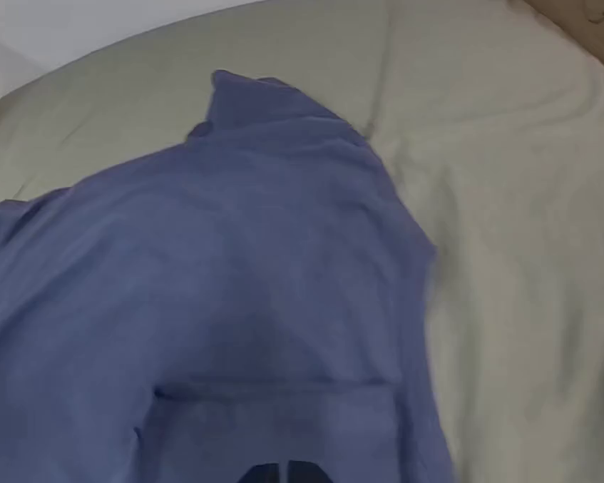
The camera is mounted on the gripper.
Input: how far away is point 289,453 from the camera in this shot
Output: Point 289,453 sits about 20.9 cm away.
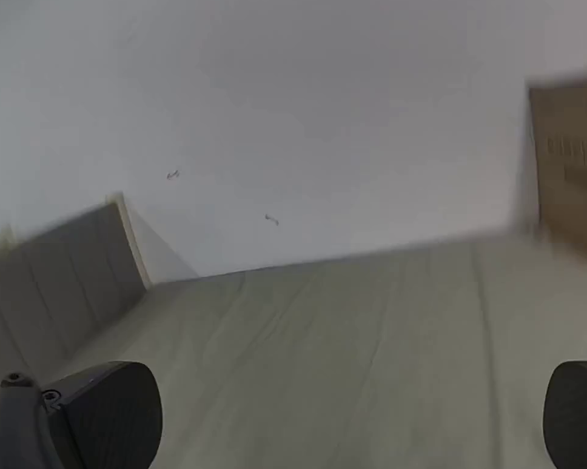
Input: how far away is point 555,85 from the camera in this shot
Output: Point 555,85 sits about 70.1 cm away.
